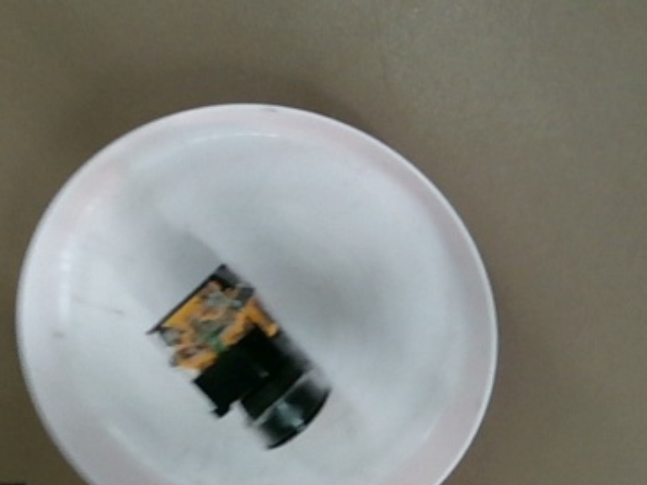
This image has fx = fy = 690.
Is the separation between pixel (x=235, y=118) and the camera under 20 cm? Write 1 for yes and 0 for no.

0

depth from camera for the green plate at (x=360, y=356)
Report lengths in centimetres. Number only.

Not found.

